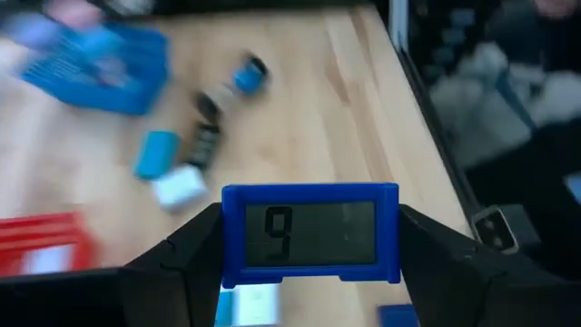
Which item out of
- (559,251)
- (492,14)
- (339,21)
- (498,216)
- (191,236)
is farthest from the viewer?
(492,14)

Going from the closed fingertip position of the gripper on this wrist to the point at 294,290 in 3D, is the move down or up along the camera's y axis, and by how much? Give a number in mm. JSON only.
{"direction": "down", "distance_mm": 104}

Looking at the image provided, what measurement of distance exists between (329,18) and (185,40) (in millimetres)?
241

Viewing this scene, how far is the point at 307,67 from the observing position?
441 mm

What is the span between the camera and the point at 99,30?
324 mm

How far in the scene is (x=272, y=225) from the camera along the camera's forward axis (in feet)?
0.312

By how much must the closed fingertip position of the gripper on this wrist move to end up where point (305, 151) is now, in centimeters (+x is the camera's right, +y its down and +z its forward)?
(0.5, -3.8, 26.1)

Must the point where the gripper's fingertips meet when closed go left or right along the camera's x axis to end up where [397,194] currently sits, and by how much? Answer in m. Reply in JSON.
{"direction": "right", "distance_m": 0.024}

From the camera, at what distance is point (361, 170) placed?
359 millimetres

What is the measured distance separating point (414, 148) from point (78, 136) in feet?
1.418

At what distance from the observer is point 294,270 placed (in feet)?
0.305

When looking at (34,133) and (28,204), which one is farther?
(34,133)

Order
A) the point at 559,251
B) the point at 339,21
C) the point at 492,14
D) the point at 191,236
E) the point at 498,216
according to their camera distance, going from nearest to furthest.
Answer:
the point at 191,236 < the point at 498,216 < the point at 559,251 < the point at 339,21 < the point at 492,14

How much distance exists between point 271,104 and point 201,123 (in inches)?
3.87

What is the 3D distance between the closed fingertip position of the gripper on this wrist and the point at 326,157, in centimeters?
26.1

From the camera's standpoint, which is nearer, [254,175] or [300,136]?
[254,175]

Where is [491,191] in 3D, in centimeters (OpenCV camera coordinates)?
(23.6, 3.0, 34.7)

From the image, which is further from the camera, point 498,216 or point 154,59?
point 154,59

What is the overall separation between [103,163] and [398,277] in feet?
1.236

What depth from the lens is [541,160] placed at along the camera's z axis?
1.230 feet

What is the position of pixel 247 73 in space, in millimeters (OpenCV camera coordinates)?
(-61, -124, 391)

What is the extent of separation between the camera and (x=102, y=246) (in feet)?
1.013

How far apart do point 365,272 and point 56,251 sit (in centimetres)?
32.6

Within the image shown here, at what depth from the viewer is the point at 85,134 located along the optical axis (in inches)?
14.85

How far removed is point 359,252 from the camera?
0.095 meters

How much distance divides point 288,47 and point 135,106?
0.785 ft

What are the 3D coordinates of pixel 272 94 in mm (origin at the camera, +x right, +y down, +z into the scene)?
(-29, -102, 415)
